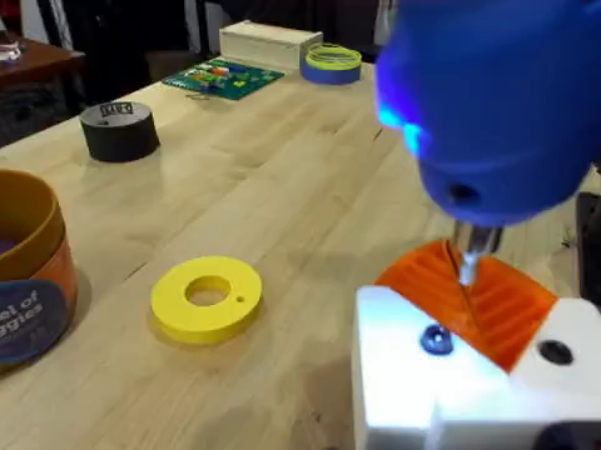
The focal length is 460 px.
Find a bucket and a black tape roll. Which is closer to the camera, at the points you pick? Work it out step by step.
Bucket: pixel (1, 294), depth ≈ 28.0 cm
Black tape roll: pixel (118, 129), depth ≈ 55.2 cm
Compare the depths: 28.0 < 55.2
Closer: bucket
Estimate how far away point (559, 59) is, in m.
0.07
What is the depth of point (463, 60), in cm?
7.3
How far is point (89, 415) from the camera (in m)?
0.30
